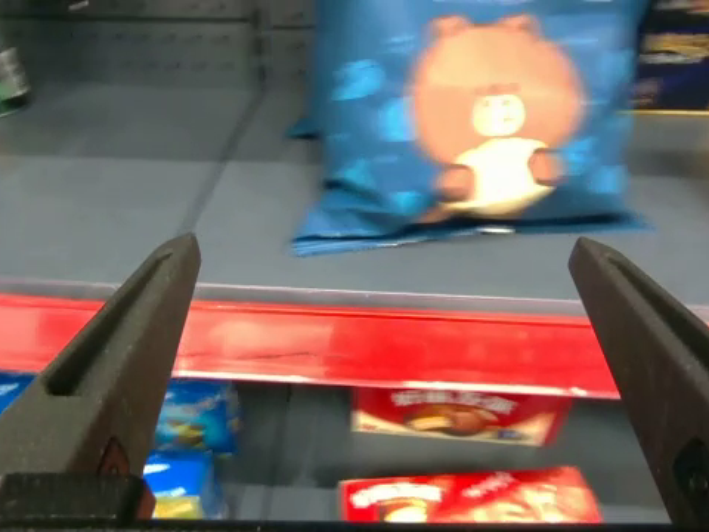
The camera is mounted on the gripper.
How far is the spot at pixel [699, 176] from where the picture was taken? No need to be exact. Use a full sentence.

The depth at the spot at pixel [699, 176] is 315 mm.

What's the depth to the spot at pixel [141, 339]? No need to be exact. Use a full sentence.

From the lens, the spot at pixel [141, 339] is about 88 mm away.

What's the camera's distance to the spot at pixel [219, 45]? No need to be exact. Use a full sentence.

Along the camera's viewing axis, the spot at pixel [219, 45] is 401 mm out.

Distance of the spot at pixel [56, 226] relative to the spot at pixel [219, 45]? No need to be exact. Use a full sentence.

The segment joining the spot at pixel [219, 45] and the spot at pixel [56, 226] has a length of 217 mm.

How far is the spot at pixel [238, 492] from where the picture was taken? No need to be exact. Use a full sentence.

The estimated depth of the spot at pixel [238, 492] from the camera is 519 mm.

